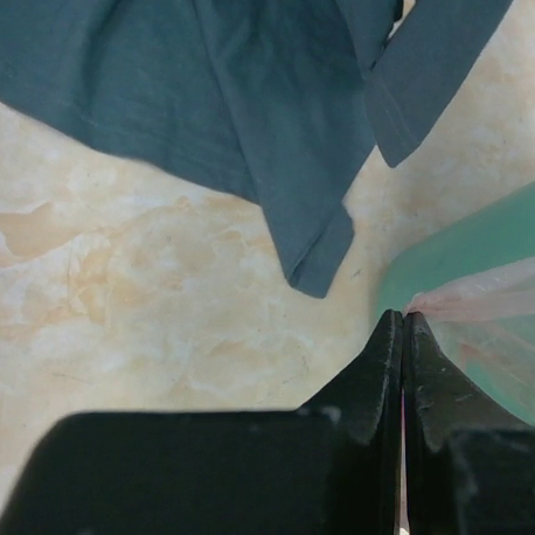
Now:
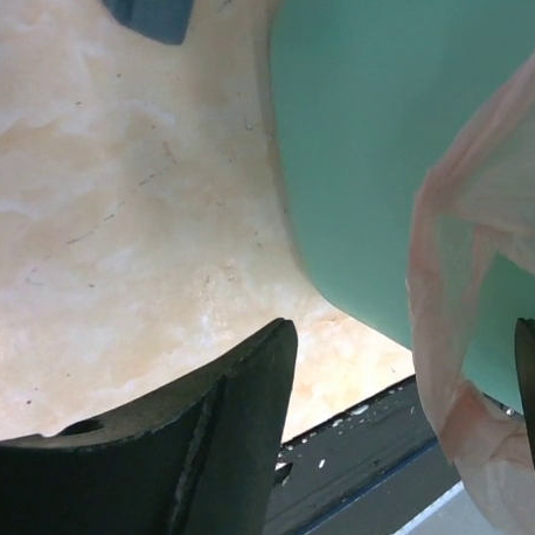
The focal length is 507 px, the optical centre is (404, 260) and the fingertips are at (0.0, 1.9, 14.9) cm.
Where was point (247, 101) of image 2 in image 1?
[359, 333]
